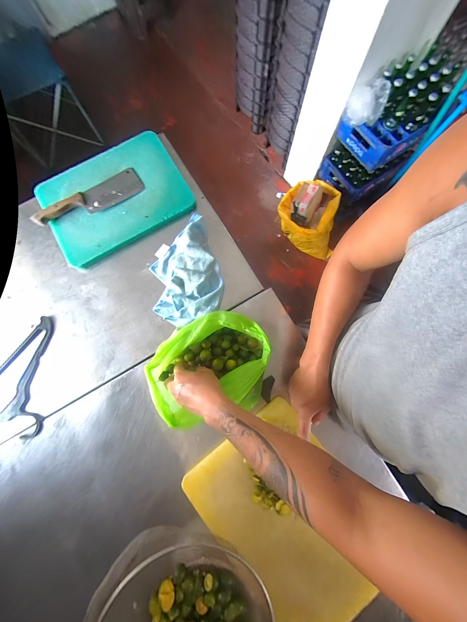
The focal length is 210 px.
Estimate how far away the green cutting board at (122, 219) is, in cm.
60.0
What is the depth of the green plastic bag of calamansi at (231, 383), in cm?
46.6
